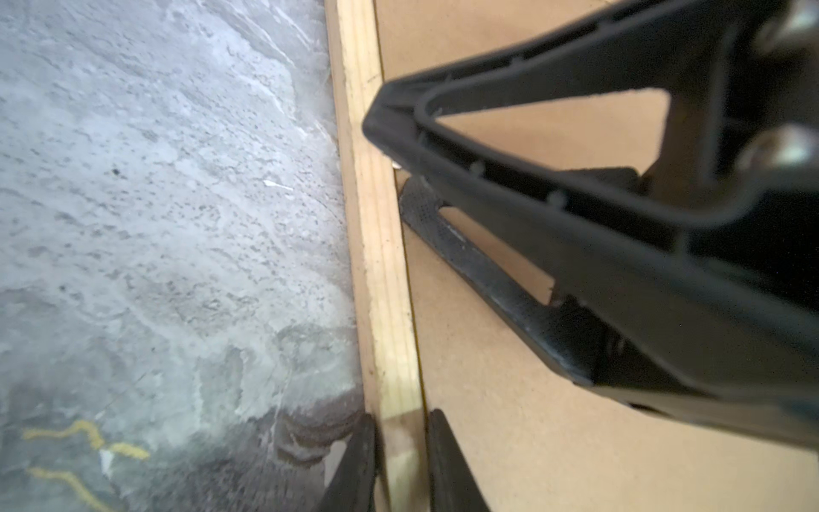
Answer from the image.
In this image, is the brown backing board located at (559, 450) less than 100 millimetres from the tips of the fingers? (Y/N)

Y.

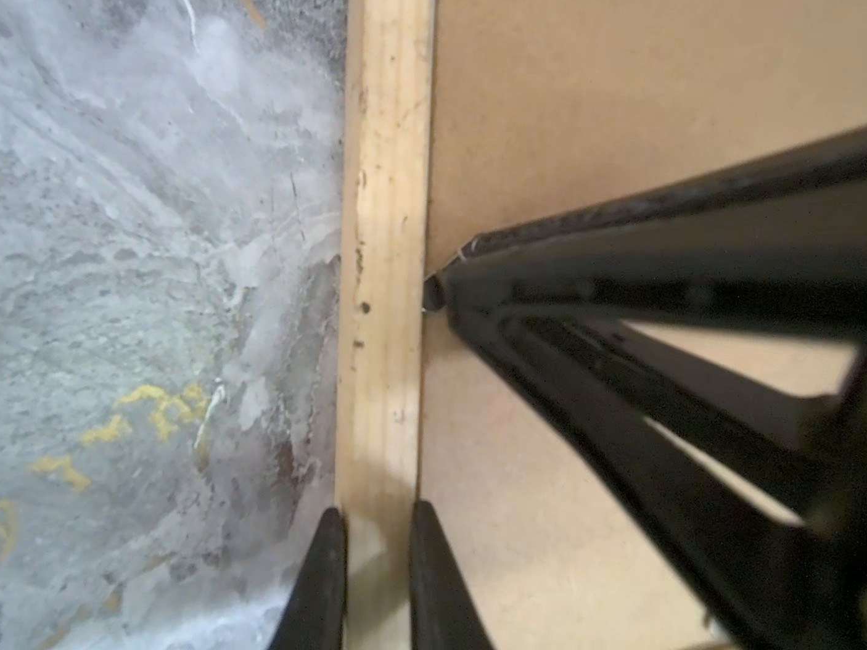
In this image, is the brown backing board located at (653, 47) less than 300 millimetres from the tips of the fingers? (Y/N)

Y.

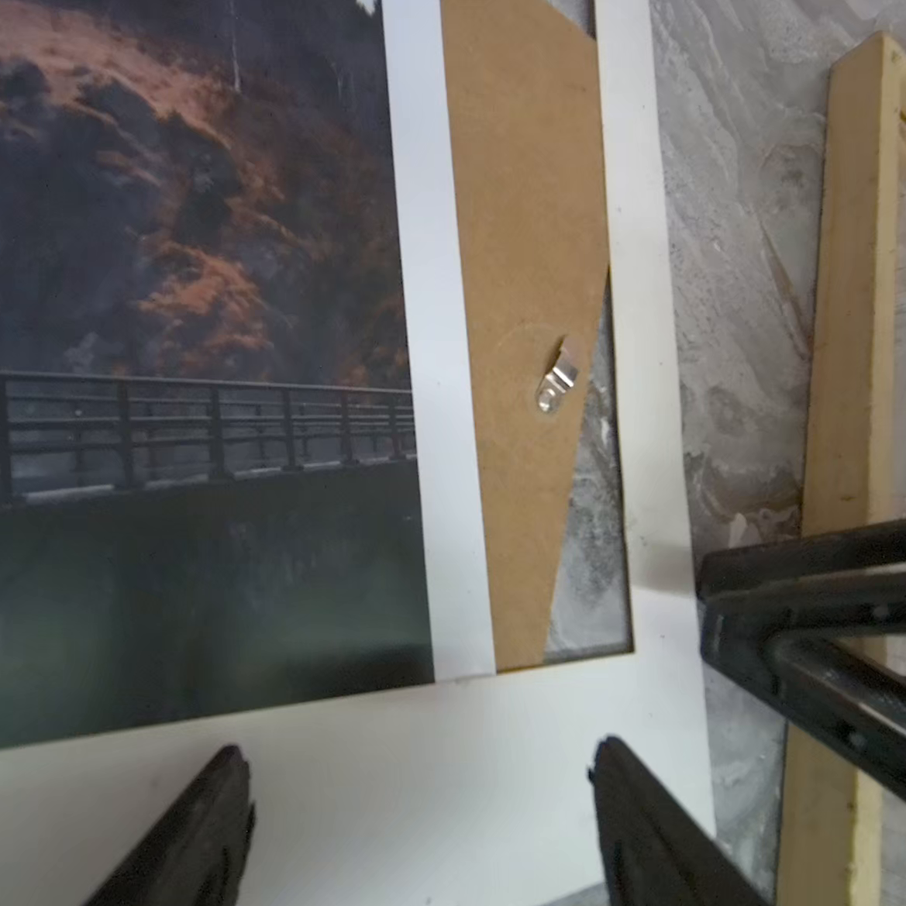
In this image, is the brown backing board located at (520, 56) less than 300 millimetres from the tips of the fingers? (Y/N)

Y.

